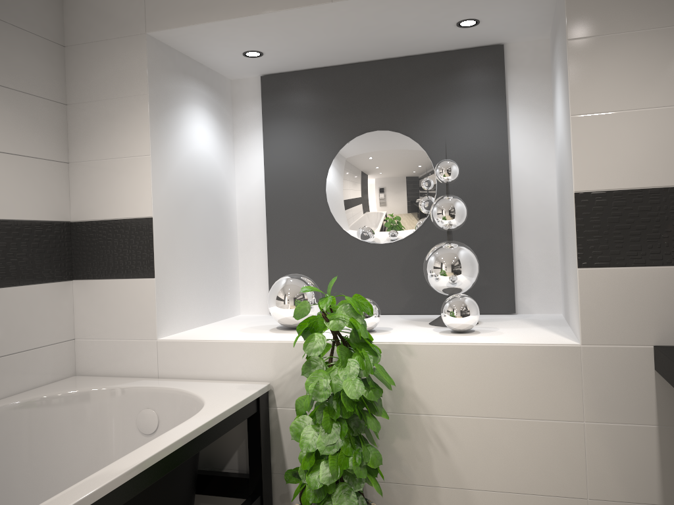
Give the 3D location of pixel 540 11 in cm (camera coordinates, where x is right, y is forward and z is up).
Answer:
(90, 259, 99)

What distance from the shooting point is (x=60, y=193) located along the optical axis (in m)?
2.73

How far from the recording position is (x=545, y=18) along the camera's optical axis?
105 inches

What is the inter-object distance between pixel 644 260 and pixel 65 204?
248cm

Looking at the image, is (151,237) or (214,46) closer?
(151,237)

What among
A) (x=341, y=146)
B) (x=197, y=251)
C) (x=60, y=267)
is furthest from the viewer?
(x=341, y=146)

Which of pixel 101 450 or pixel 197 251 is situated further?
pixel 197 251

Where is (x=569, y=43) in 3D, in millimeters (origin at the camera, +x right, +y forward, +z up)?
(852, 2141, 699)

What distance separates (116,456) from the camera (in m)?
2.47

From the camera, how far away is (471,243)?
3.04m

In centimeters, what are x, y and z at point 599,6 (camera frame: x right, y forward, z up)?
(95, 211, 82)

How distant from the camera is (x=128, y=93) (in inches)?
106

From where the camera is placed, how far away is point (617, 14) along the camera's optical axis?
2095 mm

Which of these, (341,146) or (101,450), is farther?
(341,146)

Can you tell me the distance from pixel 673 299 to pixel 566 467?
72 cm

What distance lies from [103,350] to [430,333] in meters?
1.52

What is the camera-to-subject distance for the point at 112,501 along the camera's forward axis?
4.96 feet

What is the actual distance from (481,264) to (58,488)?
85.7 inches

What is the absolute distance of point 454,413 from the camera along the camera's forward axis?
2259 mm

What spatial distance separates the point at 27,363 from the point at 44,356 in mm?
94

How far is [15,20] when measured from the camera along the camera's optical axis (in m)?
2.52

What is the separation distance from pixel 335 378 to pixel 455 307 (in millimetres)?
669

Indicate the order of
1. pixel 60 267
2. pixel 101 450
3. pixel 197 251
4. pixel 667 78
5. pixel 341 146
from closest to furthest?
pixel 667 78 < pixel 101 450 < pixel 60 267 < pixel 197 251 < pixel 341 146
